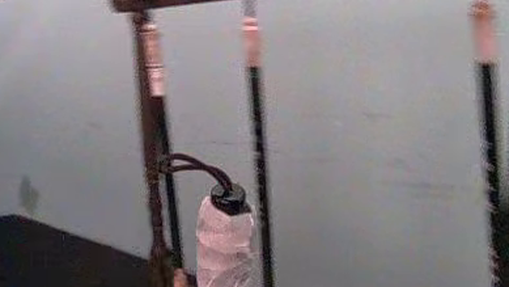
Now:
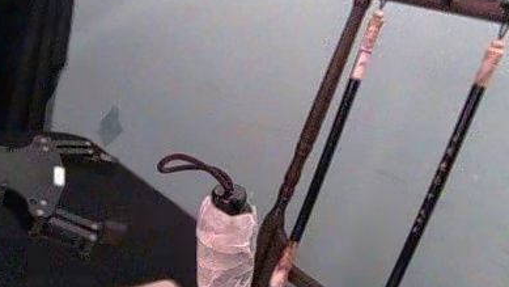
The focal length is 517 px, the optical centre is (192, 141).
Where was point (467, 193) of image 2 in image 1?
[338, 142]
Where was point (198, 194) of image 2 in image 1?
[125, 229]
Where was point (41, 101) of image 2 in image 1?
out of view
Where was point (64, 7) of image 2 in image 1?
out of view
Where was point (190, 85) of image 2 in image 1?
[76, 130]
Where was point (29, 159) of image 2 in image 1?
out of view
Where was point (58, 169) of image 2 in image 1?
out of view
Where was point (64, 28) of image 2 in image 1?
out of view
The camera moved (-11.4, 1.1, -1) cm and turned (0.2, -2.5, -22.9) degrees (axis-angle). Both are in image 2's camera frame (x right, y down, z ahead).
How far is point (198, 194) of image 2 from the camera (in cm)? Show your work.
Match in image 1: (125, 229)
Lens distortion: small
With the camera's turn undone = (125, 229) rotated by (-0.2, 2.5, 22.9) degrees = (118, 202)
Parallax in x = 118 - 198 = -80 px
Pixels from centre = 118 - 192 = -74 px
Depth = (focal length * move right - pixels from centre * move ahead) / parallax = (517 * (-11.4) - (-74) * (-1)) / (-80) = (-5893.8 - 74) / (-80) = -5967.8 / (-80) = 74.6 cm
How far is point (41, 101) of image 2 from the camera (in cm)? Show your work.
Match in image 1: out of view, so can't triangulate
Depth: about 104.0 cm
